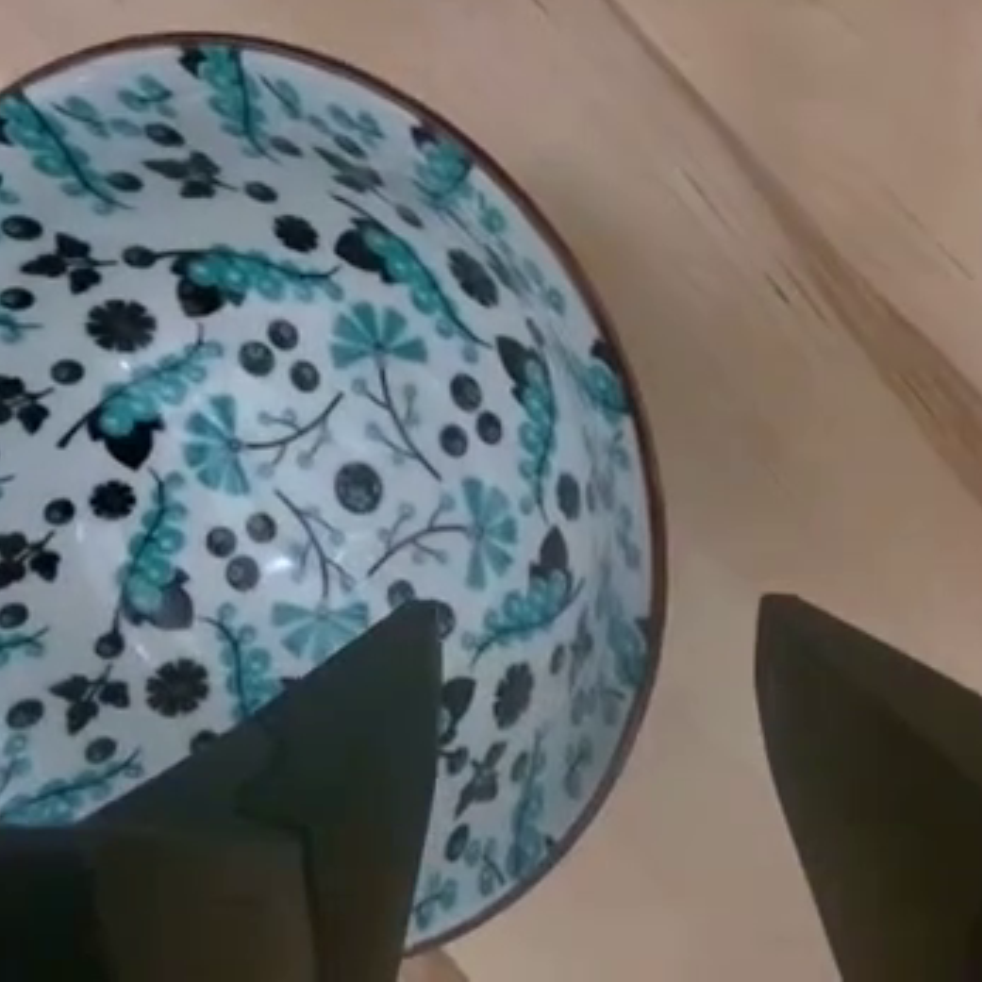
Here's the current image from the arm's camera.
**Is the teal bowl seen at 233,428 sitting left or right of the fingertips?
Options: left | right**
left

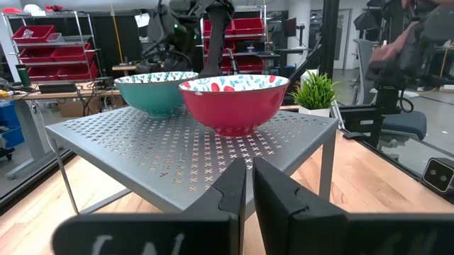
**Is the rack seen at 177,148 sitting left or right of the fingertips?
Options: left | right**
left

